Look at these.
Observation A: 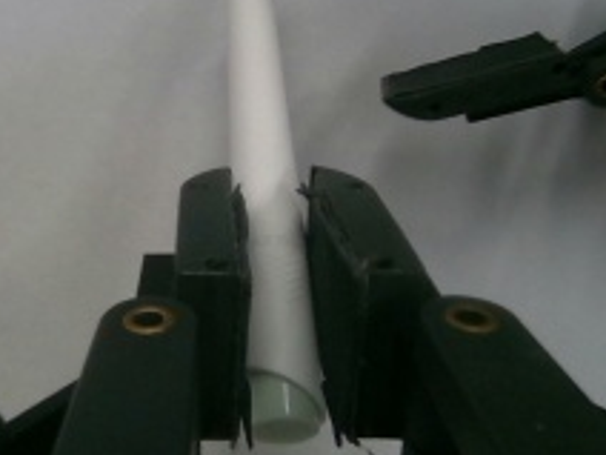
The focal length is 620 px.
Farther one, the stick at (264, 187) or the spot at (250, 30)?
spot at (250, 30)
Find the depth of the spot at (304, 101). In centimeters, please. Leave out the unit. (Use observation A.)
20.0
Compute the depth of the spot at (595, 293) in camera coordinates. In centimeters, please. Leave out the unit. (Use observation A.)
18.8
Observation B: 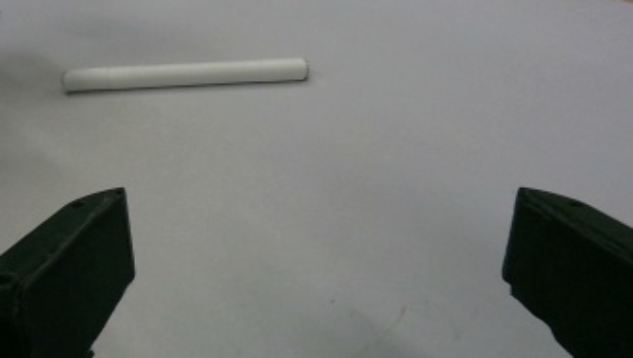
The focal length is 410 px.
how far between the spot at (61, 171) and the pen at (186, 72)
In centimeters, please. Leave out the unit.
9.0
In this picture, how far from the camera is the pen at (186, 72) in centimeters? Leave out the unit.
23.8
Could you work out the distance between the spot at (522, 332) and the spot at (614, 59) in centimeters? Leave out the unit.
20.4
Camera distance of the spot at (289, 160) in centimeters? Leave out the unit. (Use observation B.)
19.6
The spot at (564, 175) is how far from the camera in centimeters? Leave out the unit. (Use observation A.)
20.9
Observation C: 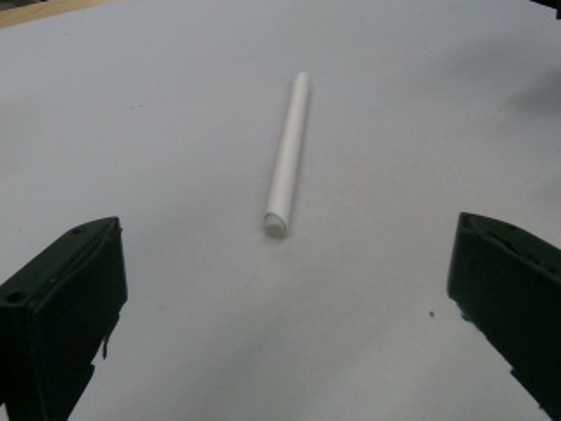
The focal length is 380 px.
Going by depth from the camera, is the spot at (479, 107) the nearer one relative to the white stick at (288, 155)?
No.
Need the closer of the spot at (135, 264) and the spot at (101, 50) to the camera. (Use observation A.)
spot at (135, 264)
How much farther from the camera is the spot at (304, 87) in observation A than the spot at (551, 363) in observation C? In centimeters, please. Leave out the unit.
13.2
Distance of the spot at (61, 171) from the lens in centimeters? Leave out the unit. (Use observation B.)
18.9
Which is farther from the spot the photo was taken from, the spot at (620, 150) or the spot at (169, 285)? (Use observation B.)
spot at (620, 150)
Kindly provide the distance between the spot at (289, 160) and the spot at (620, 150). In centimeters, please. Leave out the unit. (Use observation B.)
15.5
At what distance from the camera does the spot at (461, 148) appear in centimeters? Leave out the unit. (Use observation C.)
25.6
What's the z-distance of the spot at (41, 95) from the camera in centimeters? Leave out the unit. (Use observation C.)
25.7
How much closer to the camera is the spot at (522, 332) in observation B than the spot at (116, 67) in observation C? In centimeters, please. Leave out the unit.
14.6
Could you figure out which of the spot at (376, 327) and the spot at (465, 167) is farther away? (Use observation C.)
spot at (465, 167)
